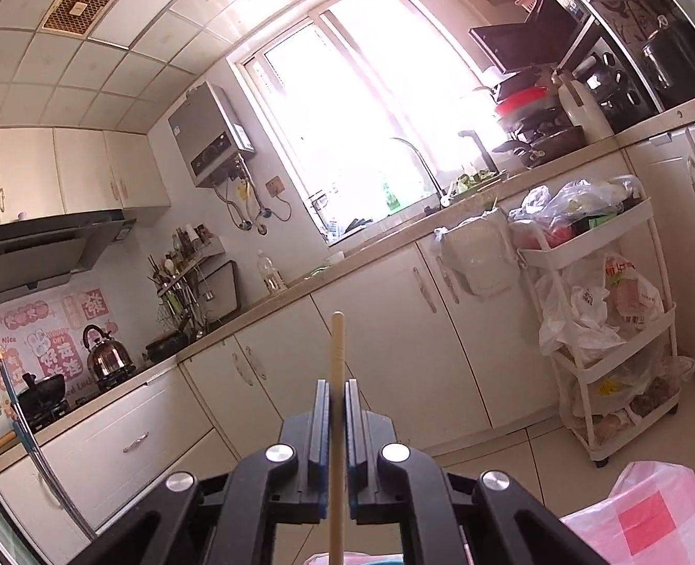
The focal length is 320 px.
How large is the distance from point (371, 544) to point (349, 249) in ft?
4.070

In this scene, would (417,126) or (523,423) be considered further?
(417,126)

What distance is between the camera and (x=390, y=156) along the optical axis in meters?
1.455

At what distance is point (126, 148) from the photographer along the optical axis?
159.9 centimetres

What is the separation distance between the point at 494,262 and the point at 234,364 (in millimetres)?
1009

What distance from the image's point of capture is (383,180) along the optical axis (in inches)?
58.10

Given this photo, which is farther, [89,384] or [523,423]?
[89,384]

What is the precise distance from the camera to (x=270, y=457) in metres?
0.073

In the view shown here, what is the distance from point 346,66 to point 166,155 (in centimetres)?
128.4

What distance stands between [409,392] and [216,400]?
0.854 metres

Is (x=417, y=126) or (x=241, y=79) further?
(x=241, y=79)

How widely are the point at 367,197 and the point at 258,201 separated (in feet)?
1.889

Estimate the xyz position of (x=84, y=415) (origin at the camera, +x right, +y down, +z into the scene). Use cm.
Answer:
(-92.6, 44.1, 76.7)

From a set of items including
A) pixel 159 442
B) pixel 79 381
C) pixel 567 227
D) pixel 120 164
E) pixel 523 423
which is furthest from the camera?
pixel 120 164

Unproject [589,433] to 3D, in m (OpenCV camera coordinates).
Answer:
(0.630, 0.366, 0.578)

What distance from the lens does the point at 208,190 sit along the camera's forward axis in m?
1.702

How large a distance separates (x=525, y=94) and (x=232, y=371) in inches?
61.25

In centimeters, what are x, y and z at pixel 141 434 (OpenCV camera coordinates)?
(-80.2, 57.2, 94.8)

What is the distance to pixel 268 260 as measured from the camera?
1610 millimetres

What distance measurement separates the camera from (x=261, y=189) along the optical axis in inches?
63.70

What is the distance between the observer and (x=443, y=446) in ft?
3.287

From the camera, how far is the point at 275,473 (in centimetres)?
6.9

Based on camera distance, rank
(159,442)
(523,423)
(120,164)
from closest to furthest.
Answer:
(523,423), (159,442), (120,164)
